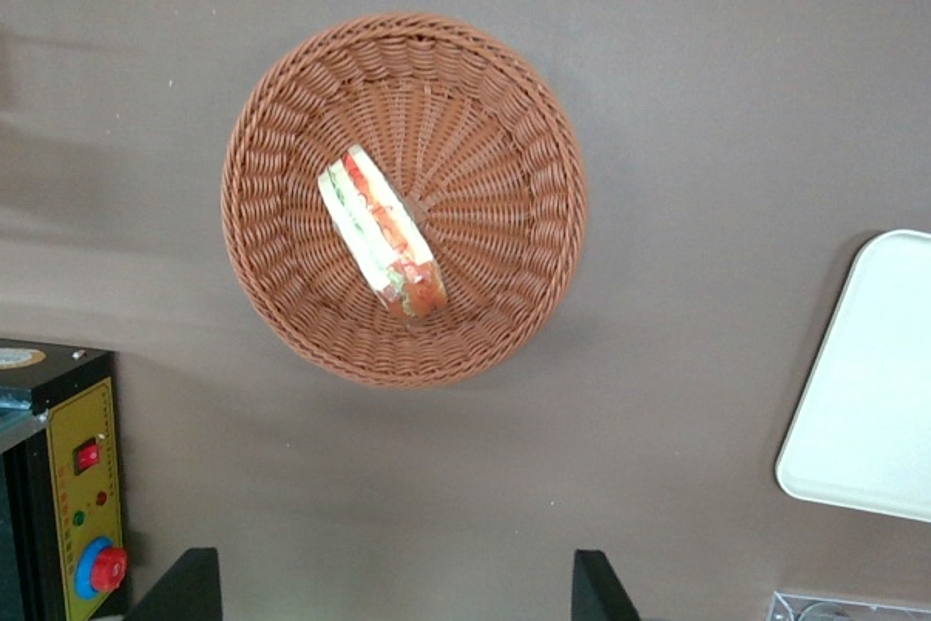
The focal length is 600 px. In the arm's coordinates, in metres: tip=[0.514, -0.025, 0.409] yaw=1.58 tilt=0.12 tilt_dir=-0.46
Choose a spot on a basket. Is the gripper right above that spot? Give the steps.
Basket: pixel (519, 127)
Going straight down, the gripper lands at: (452, 307)
Error right in the picture: about 0.055 m
Error up in the picture: about 0.149 m
Picture right, in the arm's axes = (cos(yaw), sin(yaw)) = (cos(1.58), sin(1.58)) = (-0.009, 1.000)
Picture up, in the arm's axes = (-sin(yaw), cos(yaw)) = (-1.000, -0.009)
Move = error right * picture right + error up * picture up = 0.055 * (-0.009, 1.000) + 0.149 * (-1.000, -0.009) = (-0.149, 0.054) m
Target = tip + move = (0.514, -0.025) + (-0.149, 0.054) = (0.365, 0.029) m
Length of the move = sqrt((-0.149)^2 + 0.054^2) = 0.158 m
Lined up (within 0.02 m)? 0.158 >= 0.02, so no
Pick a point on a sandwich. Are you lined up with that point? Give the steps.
Sandwich: pixel (382, 232)
Going straight down, the gripper lands at: (452, 307)
Error right in the picture: about -0.047 m
Error up in the picture: about 0.071 m
Picture right, in the arm's axes = (cos(yaw), sin(yaw)) = (cos(1.58), sin(1.58)) = (-0.009, 1.000)
Picture up, in the arm's axes = (-sin(yaw), cos(yaw)) = (-1.000, -0.009)
Move = error right * picture right + error up * picture up = -0.047 * (-0.009, 1.000) + 0.071 * (-1.000, -0.009) = (-0.071, -0.048) m
Target = tip + move = (0.514, -0.025) + (-0.071, -0.048) = (0.443, -0.073) m
Length of the move = sqrt((-0.071)^2 + (-0.048)^2) = 0.086 m
Lined up (within 0.02 m)? 0.086 >= 0.02, so no
